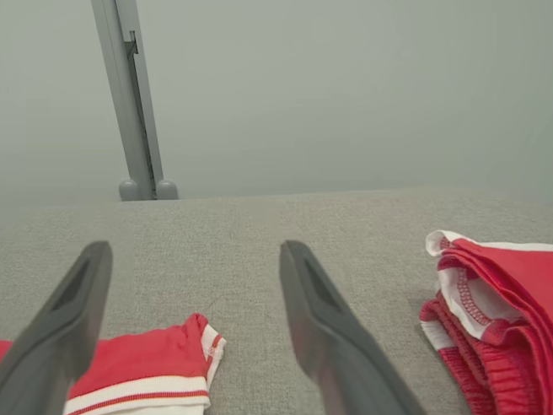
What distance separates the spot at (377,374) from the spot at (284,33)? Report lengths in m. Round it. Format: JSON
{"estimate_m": 0.64}
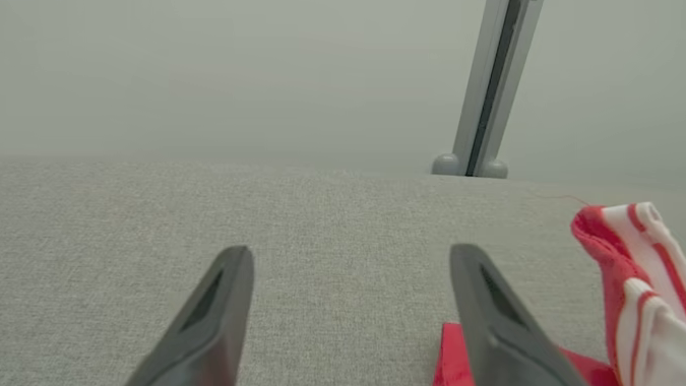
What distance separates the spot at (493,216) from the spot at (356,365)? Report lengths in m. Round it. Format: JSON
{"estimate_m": 0.18}
